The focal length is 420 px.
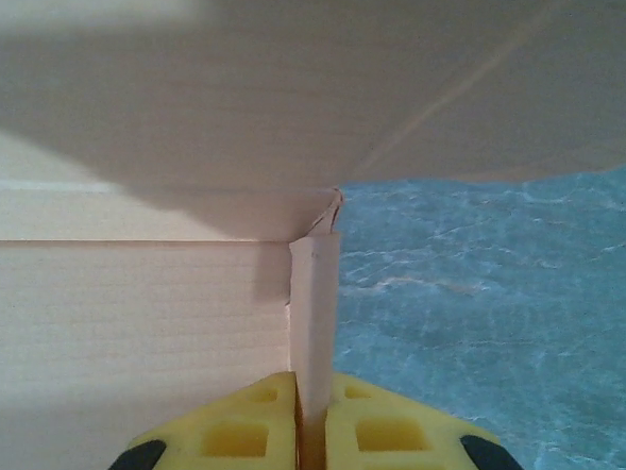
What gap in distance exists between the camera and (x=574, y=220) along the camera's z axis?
326 millimetres

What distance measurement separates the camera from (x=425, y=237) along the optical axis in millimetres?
365

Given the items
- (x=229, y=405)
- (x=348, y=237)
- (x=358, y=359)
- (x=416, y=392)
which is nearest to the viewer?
(x=229, y=405)

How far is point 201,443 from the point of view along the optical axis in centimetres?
6.7

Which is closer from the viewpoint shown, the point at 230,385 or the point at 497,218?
the point at 230,385

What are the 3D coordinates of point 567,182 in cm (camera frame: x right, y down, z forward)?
(21.3, -4.4, 34.8)

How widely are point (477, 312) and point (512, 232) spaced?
77 mm

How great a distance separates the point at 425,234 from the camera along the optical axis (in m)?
0.367

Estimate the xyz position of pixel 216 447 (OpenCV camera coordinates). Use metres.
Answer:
(-0.017, 0.037, 0.071)

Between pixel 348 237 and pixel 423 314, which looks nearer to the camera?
pixel 423 314

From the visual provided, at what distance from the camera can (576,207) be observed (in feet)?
1.086

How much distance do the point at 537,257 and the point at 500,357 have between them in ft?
0.283

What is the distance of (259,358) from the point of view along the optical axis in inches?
4.06

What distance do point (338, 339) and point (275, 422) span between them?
0.904 ft

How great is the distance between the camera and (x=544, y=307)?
0.295 meters

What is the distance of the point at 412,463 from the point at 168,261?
0.069 meters

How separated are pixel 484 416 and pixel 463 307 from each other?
78 mm

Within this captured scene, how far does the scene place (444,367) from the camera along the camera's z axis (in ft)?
0.969

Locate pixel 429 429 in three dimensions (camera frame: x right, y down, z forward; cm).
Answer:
(1.9, 3.2, 6.8)

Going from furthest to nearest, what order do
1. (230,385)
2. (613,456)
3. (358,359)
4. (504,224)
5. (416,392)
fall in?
(504,224), (358,359), (416,392), (613,456), (230,385)

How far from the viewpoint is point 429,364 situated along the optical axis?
30.0 centimetres

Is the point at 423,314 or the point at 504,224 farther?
the point at 504,224
